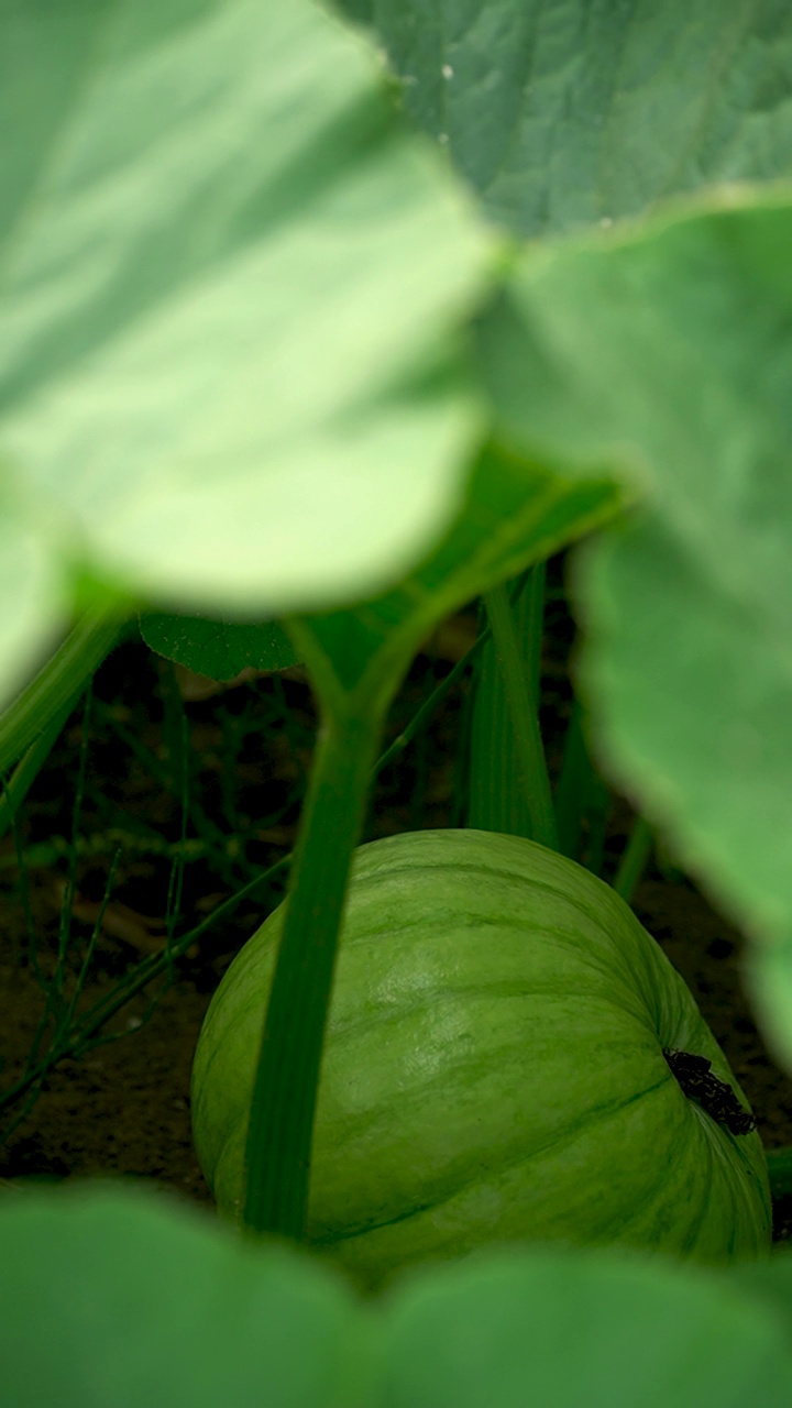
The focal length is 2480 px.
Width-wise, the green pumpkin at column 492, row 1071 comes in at 9.2 inches.
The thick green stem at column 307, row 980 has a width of 0.6 inches.
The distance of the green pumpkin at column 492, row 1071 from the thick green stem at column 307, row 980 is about 8.8 inches.
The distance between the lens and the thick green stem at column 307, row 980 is 31.2 inches.
